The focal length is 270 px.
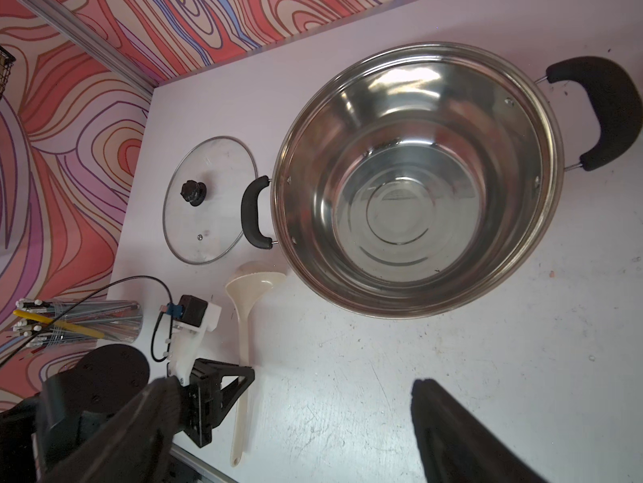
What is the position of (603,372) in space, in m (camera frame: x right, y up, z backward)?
(0.265, -0.115, -0.280)

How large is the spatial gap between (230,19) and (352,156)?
1.322 ft

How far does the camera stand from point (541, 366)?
29.7 centimetres

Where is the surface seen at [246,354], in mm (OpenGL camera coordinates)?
(-121, -167, -420)

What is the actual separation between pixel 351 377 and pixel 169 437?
1.000 ft

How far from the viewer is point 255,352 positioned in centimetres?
41.9

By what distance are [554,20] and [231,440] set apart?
2.266ft

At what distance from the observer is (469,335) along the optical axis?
1.062ft

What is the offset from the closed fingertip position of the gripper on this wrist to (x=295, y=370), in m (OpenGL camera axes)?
(-0.032, -0.123, -0.295)

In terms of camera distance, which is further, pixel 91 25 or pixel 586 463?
pixel 91 25

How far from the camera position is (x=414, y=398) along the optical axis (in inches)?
3.85

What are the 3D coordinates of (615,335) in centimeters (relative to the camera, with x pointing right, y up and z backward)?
(27.8, -8.4, -28.3)

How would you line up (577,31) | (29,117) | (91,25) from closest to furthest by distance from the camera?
(577,31) < (29,117) < (91,25)

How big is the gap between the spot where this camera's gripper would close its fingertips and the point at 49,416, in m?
0.226

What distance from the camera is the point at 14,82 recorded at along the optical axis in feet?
1.604

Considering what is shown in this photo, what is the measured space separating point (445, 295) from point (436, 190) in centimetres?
16.6

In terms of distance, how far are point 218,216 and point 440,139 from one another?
0.390 metres

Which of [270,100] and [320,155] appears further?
[270,100]

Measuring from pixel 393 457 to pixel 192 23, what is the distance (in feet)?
2.570

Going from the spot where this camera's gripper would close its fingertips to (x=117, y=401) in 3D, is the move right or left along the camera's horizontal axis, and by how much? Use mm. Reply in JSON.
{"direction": "left", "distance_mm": 159}

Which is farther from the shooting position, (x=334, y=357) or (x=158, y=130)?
(x=158, y=130)

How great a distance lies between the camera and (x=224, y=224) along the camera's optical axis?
1.633 feet

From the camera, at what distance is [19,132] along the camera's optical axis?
1.637 feet

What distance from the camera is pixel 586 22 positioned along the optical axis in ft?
1.148

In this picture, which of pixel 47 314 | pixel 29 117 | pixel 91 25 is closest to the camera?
pixel 47 314

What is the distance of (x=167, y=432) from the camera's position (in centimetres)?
8.6

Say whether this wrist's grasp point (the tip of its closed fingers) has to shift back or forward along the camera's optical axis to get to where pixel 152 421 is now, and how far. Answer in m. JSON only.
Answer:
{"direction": "back", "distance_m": 0.018}
